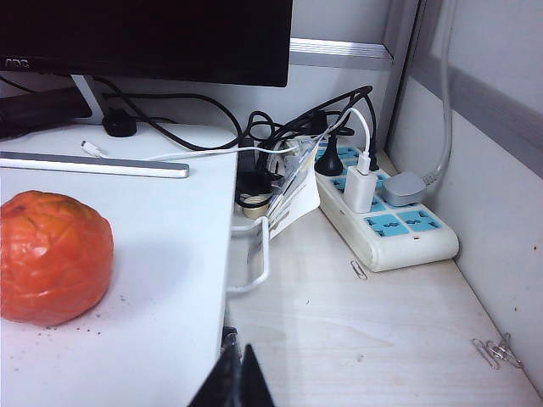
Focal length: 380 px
In a camera coordinate system whose z axis points into the scene, would the power strip sit at a lower z than the orange seen at x=51, y=257?
a: yes
b: no
b
If the orange seen at x=51, y=257 shifted slightly right in the frame, would the horizontal distance between the orange seen at x=51, y=257 and the power strip shrink?
a: no
b: yes
b
For the power strip to be kept by the crop, which half of the frame should be trimmed off, left or right?
a: right
b: left
b
If a ripple spread out evenly in all directions from the camera, which object would it pass first, the orange seen at x=51, y=257 or the power strip?
a: the power strip
b: the orange
b
